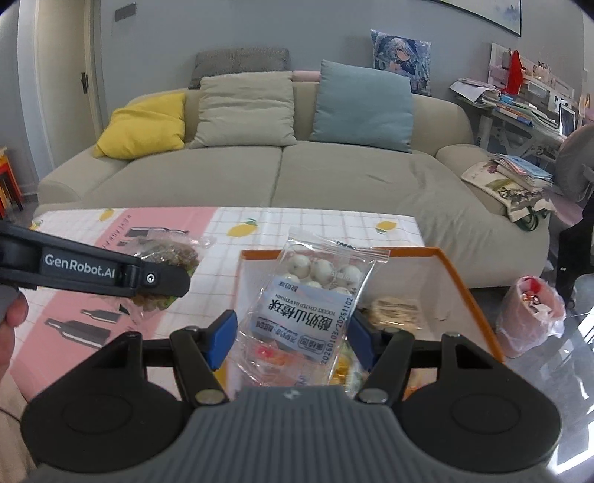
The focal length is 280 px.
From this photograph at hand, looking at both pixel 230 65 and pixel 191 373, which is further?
pixel 230 65

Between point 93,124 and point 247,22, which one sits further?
point 93,124

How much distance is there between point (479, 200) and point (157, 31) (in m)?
1.83

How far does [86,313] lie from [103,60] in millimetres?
1758

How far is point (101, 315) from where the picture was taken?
394 millimetres

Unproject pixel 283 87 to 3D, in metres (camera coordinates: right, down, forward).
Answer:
(-0.048, -0.729, 1.092)

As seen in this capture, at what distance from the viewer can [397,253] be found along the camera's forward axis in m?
0.37

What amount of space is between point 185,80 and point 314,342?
1646mm

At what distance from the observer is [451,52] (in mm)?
1062

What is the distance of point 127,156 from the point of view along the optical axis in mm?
1016

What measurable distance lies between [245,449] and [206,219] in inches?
25.52

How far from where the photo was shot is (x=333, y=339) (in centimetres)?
12.4

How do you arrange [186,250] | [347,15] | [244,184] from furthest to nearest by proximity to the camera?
[347,15] > [244,184] > [186,250]

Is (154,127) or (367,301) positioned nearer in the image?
(367,301)

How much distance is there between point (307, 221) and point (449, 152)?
943 millimetres

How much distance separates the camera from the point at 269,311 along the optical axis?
0.439 feet

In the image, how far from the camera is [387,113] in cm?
104.6

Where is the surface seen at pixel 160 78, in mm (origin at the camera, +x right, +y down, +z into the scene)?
(-785, -1001, 1257)

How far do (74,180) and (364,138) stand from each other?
120.8cm

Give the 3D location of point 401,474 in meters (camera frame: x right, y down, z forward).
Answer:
(0.018, 0.037, 0.032)

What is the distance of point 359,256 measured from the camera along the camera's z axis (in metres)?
0.15

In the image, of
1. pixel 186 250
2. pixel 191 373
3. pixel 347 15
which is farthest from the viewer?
pixel 347 15

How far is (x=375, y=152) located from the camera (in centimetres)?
100.5
